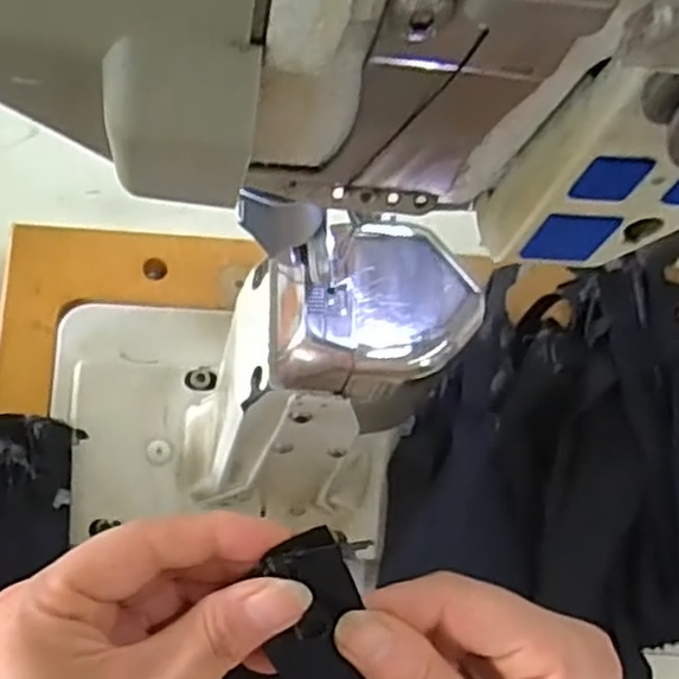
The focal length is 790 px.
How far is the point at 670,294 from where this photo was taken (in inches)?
18.21

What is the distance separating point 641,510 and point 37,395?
1.043 ft

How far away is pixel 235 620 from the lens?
0.684ft

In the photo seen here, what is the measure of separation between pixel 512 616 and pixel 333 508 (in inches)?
6.81

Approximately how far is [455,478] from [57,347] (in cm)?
22.5

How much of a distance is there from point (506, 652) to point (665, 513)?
8.87 inches

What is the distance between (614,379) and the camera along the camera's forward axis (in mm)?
424

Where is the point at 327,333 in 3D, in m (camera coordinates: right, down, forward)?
(-0.005, 0.000, 0.250)

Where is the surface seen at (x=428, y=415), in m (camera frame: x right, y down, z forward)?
(0.042, 0.040, 0.406)

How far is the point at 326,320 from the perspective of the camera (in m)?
0.252

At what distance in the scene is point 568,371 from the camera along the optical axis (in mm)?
421

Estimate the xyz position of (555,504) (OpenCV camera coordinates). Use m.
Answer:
(0.107, 0.086, 0.415)

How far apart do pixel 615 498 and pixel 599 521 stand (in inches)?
0.56

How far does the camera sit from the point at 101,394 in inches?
16.11

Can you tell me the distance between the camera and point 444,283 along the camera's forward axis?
0.260 metres

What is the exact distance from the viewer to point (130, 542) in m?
0.213

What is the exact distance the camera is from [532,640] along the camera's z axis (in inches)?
8.73

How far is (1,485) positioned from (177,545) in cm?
14.5
